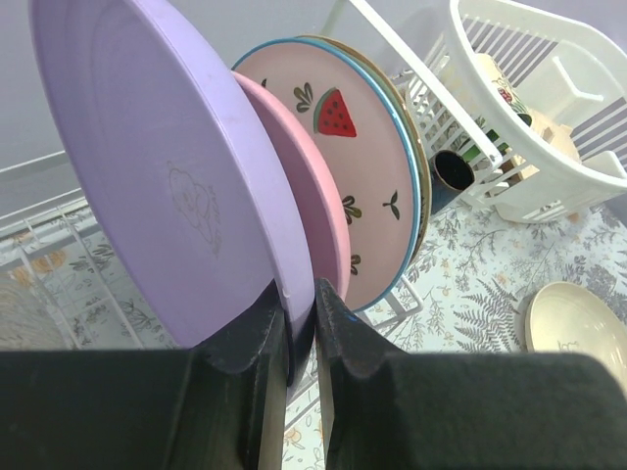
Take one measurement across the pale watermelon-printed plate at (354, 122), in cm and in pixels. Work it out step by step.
Actual size ≈ 16.5 cm
Edges: (291, 38), (403, 271)
Size in pixels = √((403 - 291)² + (271 - 38)²) = 259 px
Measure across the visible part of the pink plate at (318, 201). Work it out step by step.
Actual size ≈ 11.2 cm
Edges: (269, 92), (347, 286)
Size in pixels = √((347 - 269)² + (286 - 92)²) = 209 px
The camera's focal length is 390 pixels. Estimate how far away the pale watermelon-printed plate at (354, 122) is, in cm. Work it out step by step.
Distance from the camera = focal length × actual size / size in pixels = 390 × 16.5 / 259 = 24.8 cm
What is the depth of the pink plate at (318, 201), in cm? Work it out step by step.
Distance from the camera = focal length × actual size / size in pixels = 390 × 11.2 / 209 = 20.9 cm
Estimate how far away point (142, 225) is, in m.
0.238
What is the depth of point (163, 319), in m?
0.247
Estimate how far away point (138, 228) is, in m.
0.241
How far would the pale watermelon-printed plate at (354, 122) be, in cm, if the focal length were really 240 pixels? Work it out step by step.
Distance from the camera = focal length × actual size / size in pixels = 240 × 16.5 / 259 = 15.3 cm
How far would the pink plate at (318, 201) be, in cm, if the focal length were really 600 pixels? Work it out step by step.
Distance from the camera = focal length × actual size / size in pixels = 600 × 11.2 / 209 = 32.2 cm
